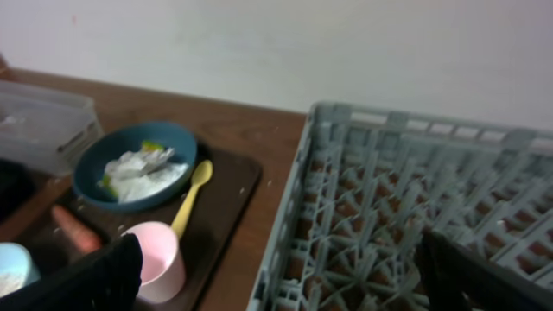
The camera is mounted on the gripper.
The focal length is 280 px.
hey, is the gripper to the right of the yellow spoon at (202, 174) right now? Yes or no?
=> Yes
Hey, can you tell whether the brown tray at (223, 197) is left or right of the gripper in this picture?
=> Left
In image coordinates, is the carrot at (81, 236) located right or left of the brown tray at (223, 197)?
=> Left
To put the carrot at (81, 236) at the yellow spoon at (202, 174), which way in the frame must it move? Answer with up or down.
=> Up
